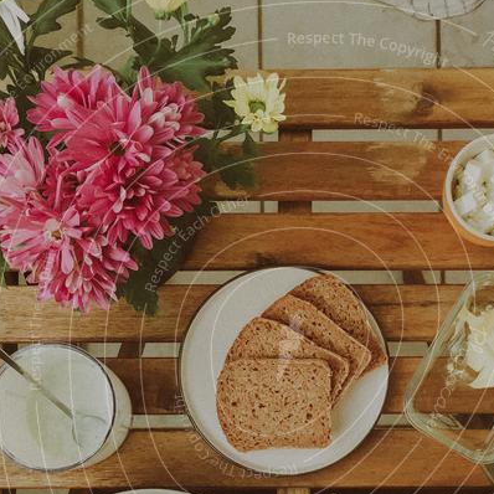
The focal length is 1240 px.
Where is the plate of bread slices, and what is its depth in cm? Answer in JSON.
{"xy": [283, 369], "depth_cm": 102.5}
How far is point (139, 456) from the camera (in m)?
1.042
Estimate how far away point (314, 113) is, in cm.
106.2
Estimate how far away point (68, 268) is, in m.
0.857
